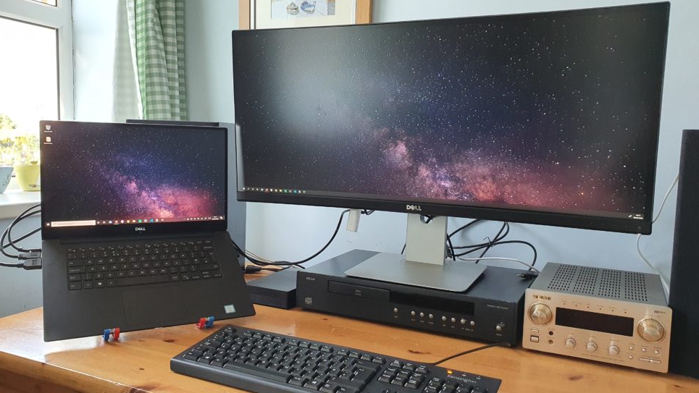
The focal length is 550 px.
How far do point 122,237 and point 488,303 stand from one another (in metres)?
0.65

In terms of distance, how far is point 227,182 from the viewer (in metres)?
1.16

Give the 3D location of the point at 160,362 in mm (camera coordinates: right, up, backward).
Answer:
(-274, -242, -800)

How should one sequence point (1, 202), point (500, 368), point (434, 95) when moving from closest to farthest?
1. point (500, 368)
2. point (434, 95)
3. point (1, 202)

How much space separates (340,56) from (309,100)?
0.10 metres

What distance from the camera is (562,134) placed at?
88 cm

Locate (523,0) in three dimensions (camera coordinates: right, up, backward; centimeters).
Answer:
(38, 43, -120)

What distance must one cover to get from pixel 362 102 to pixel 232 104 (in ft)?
2.22

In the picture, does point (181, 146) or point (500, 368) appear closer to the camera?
point (500, 368)

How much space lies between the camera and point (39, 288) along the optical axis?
1.49 metres

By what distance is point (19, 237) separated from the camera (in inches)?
56.8

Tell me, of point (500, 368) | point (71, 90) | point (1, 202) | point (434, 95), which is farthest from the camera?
point (71, 90)

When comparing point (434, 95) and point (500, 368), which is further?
point (434, 95)

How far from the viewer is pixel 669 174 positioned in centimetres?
110

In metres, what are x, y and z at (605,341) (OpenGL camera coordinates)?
(0.38, -0.22, -0.82)

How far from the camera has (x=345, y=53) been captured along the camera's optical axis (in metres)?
1.02

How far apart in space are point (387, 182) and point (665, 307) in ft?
1.58

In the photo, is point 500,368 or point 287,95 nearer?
point 500,368

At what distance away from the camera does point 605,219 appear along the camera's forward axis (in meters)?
0.86

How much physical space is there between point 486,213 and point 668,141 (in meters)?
0.45

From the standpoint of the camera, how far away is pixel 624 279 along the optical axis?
97 cm

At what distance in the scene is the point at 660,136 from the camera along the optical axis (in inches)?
43.5

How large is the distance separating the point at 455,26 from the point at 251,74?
1.34ft
